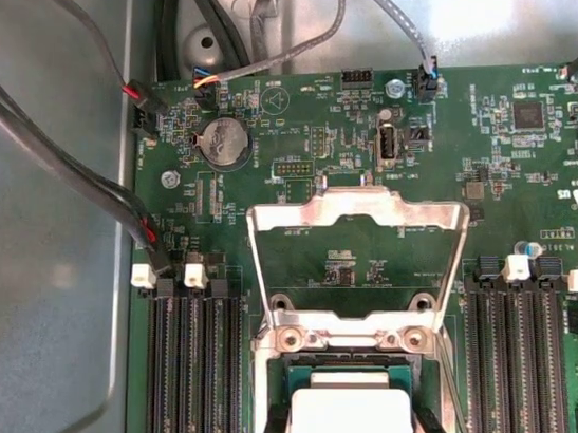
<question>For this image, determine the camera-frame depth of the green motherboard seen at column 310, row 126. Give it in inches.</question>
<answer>Approx. 6.9 inches.</answer>
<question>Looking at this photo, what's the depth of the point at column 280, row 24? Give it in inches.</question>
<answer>Approx. 7.9 inches.</answer>
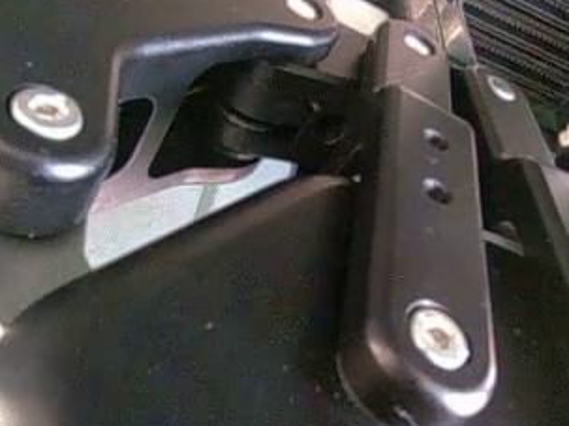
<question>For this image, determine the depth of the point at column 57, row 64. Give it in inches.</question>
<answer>Approx. 3.0 inches.</answer>
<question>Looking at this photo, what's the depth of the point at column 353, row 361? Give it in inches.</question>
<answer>Approx. 2.4 inches.</answer>
